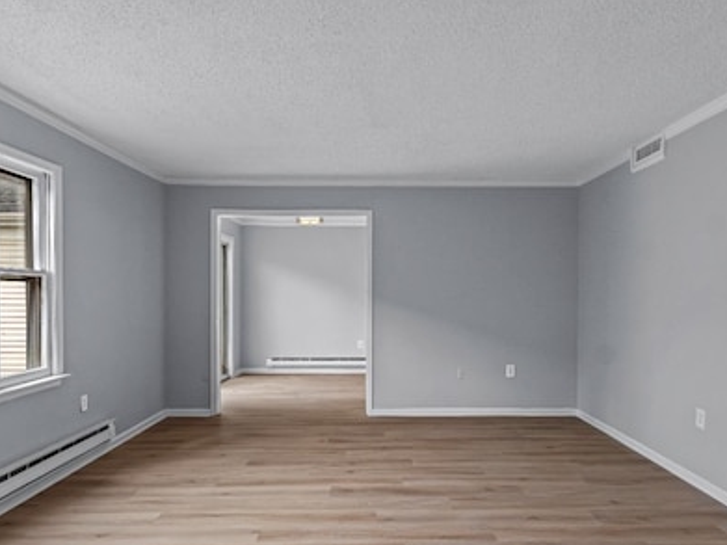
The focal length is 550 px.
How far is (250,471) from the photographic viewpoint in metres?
4.00

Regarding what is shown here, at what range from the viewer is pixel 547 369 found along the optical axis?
5.74m

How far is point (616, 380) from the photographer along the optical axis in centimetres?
486

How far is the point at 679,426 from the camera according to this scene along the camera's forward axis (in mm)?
3792

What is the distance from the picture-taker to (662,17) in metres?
2.40

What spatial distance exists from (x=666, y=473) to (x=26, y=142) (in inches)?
191

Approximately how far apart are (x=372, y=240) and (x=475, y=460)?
2514 millimetres

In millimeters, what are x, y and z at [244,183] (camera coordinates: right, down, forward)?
(-1222, -909, 5833)

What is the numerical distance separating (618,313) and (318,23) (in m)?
3.69

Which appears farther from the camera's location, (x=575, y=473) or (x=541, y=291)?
(x=541, y=291)

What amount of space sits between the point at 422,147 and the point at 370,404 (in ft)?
8.93

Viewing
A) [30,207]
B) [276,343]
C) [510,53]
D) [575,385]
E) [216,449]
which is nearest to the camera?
[510,53]

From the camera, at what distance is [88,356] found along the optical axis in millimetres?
4281

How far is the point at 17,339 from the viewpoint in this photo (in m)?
3.62

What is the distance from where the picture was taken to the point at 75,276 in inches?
163

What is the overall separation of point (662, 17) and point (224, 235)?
689 centimetres

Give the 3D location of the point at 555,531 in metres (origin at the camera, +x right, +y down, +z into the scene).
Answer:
(1.04, 1.41, 2.91)

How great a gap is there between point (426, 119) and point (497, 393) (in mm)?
3150

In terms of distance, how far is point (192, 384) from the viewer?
5819 millimetres

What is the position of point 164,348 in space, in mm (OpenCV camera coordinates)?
(-2063, 804, 5814)

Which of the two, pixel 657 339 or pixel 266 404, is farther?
pixel 266 404

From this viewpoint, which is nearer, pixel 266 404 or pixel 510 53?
pixel 510 53

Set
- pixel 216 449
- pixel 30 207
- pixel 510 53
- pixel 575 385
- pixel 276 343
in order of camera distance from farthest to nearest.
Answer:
pixel 276 343, pixel 575 385, pixel 216 449, pixel 30 207, pixel 510 53
